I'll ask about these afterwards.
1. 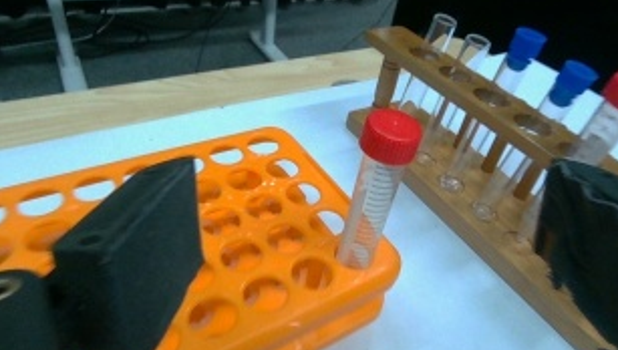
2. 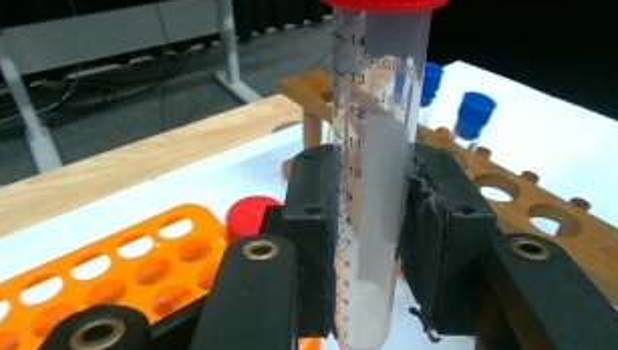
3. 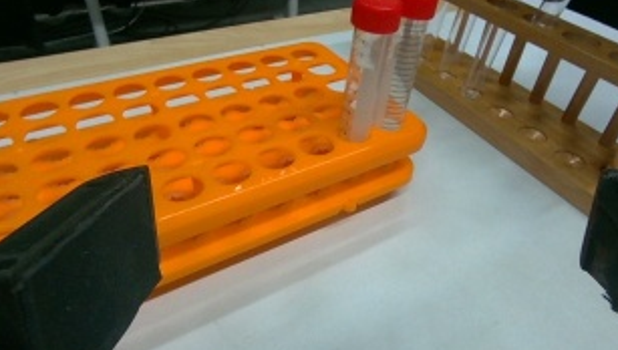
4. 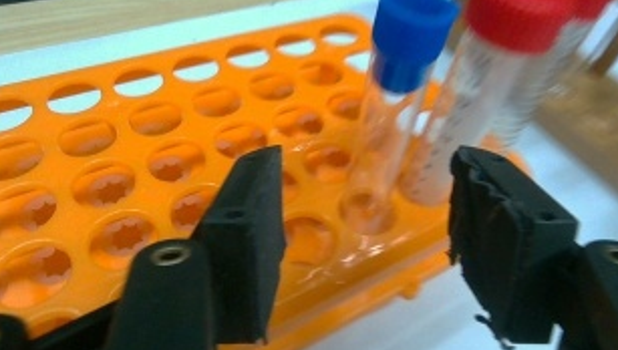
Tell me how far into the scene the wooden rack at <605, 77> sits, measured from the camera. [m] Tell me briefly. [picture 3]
0.227 meters or so.
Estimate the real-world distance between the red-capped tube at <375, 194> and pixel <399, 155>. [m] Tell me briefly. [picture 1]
About 0.020 meters, straight-line.
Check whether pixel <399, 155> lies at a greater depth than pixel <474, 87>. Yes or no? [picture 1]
No.
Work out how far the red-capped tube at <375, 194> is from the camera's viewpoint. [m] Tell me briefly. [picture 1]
0.164 meters.
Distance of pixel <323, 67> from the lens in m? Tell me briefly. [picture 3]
Roughly 0.313 meters from the viewpoint.
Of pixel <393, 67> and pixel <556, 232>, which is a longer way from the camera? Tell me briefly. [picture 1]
pixel <393, 67>
